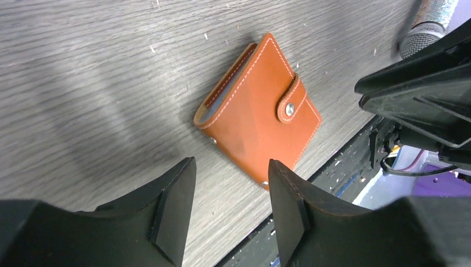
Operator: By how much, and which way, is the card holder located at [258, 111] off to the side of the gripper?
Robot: 0.019 m to the right
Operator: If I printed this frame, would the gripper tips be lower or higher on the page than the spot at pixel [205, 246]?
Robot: Higher
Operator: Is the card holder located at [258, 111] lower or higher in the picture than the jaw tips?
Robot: Higher
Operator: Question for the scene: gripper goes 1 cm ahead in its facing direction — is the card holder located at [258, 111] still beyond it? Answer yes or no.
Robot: Yes
